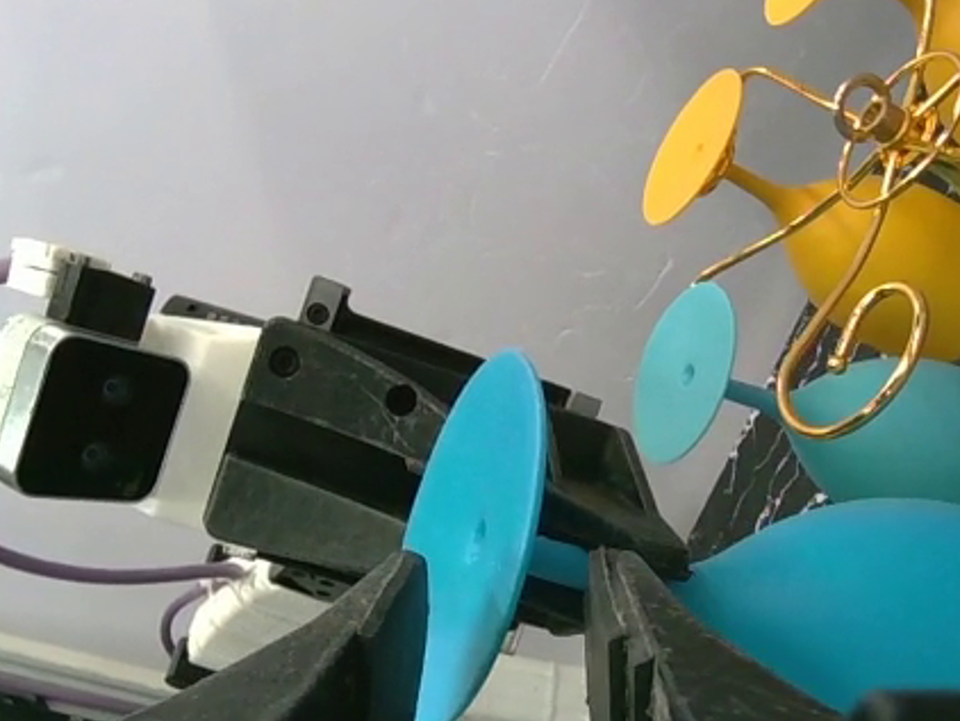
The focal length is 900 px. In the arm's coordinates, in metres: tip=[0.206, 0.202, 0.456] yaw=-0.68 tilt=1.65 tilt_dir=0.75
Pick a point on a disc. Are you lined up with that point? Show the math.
Disc: pixel (478, 499)
Spot straight below the gripper: right of the picture
Gap right in the picture ≈ -0.011 m
Gap up in the picture ≈ 0.025 m
Picture right, in the arm's axes = (cos(yaw), sin(yaw)) = (cos(-0.68), sin(-0.68)) = (0.778, -0.629)
Picture up, in the arm's axes = (-sin(yaw), cos(yaw)) = (0.629, 0.778)
Move = gap right × picture right + gap up × picture up = -0.011 × (0.778, -0.629) + 0.025 × (0.629, 0.778) = (0.007, 0.026) m
New position = tip + move = (0.206, 0.202) + (0.007, 0.026) = (0.213, 0.228) m
Distance to move = √(0.007² + 0.026²) = 0.027 m
Lined up (within 0.02 m)? 0.027 ≥ 0.02, so no
